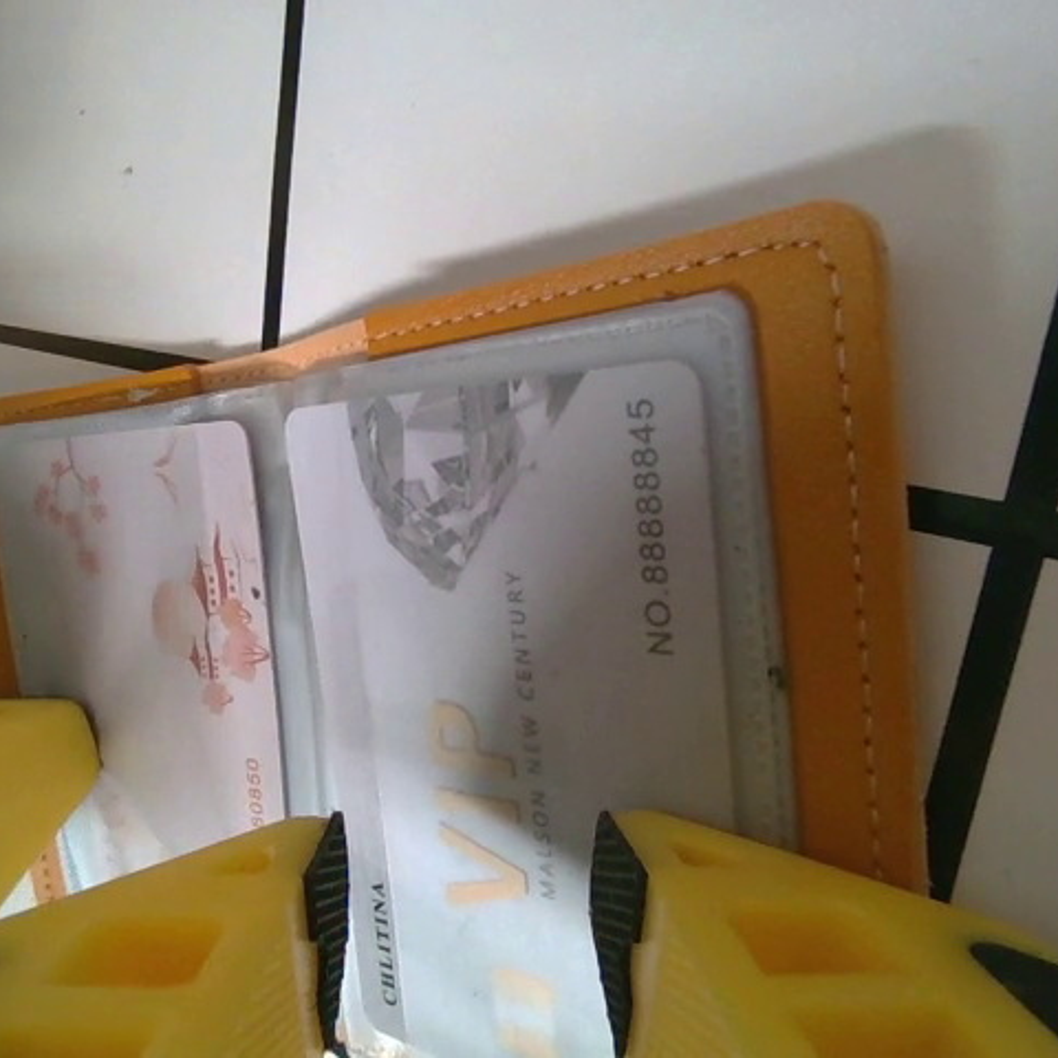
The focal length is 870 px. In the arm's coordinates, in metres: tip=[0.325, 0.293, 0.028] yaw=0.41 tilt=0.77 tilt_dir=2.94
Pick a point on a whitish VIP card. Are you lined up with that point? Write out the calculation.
Whitish VIP card: at (523, 640)
Where the gripper would land if lowered straight down: (516, 837)
Error right in the image ≈ 0.003 m
Error up in the image ≈ 0.024 m
Image right, in the arm's axes = (cos(yaw), sin(yaw)) = (cos(0.41), sin(0.41)) = (0.917, 0.399)
Image up, in the arm's axes = (-sin(yaw), cos(yaw)) = (-0.399, 0.917)
Move = error right × image right + error up × image up = 0.003 × (0.917, 0.399) + 0.024 × (-0.399, 0.917) = (-0.007, 0.023) m
Goal = tip + move = (0.325, 0.293) + (-0.007, 0.023) = (0.318, 0.316) m
Length of the move = √((-0.007)² + 0.023²) = 0.024 m
Lined up (within 0.02 m)? 0.024 ≥ 0.02, so no
